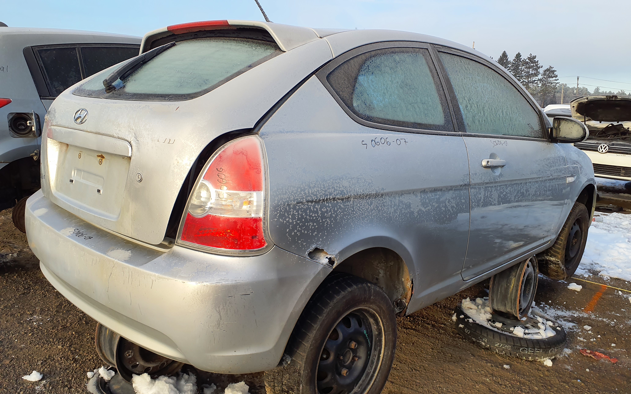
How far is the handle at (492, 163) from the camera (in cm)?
217.9
